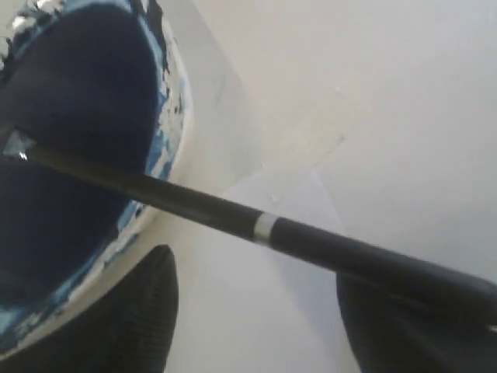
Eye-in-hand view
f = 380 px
From which side should air be blown at the brush handle at pixel (418, 283) to move it toward the photo's middle, left or right?
=> Right
If a marble started at the brush handle at pixel (418, 283) and rolled straight toward the right edge of the photo, would it cross the photo's centre line?
=> No
